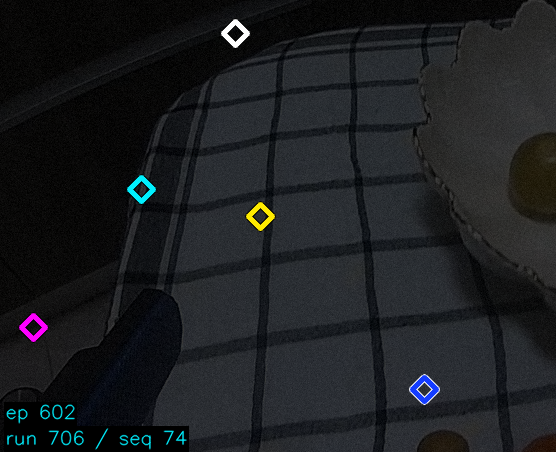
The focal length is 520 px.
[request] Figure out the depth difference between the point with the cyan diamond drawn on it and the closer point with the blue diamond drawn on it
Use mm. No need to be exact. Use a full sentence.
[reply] The point with the cyan diamond drawn on it sits deeper in the scene than the point with the blue diamond drawn on it, by 118 millimetres.
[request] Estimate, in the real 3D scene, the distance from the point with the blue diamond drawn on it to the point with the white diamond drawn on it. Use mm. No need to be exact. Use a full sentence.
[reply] From the point with the blue diamond drawn on it to the point with the white diamond drawn on it it is 564 millimetres.
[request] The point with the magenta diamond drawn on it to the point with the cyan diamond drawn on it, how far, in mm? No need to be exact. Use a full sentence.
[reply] The segment joining the point with the magenta diamond drawn on it and the point with the cyan diamond drawn on it has a length of 731 millimetres.
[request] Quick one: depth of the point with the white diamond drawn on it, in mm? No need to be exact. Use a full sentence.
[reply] The point with the white diamond drawn on it lies at roughly 675 millimetres from the camera.
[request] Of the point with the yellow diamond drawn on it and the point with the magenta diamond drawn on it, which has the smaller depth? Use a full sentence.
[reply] Between the point with the yellow diamond drawn on it and the point with the magenta diamond drawn on it, the one closer to the camera is the point with the yellow diamond drawn on it.
